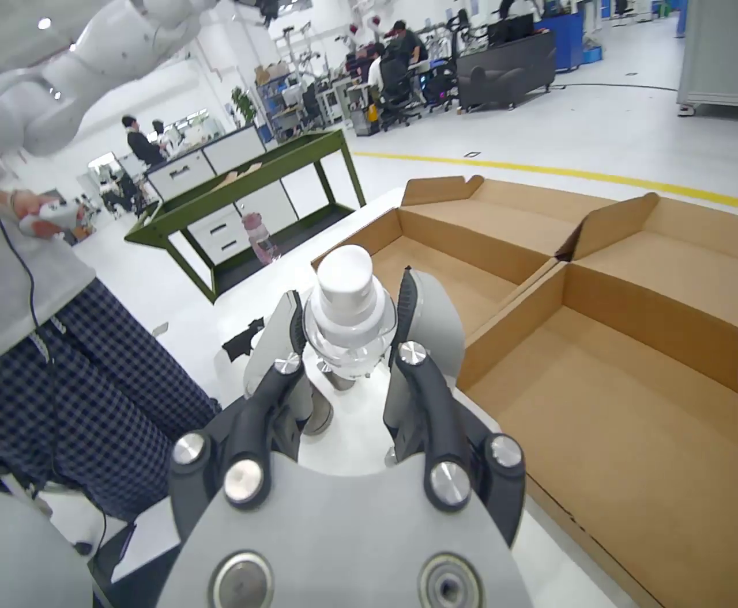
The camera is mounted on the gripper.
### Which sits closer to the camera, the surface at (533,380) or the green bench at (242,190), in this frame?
the surface at (533,380)

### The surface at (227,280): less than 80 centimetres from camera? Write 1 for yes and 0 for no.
0

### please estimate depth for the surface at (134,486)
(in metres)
0.589 metres

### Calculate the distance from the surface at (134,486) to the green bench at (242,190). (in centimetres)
79.3 centimetres

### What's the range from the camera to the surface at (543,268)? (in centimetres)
30.5 centimetres

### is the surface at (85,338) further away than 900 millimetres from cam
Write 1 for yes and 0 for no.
0

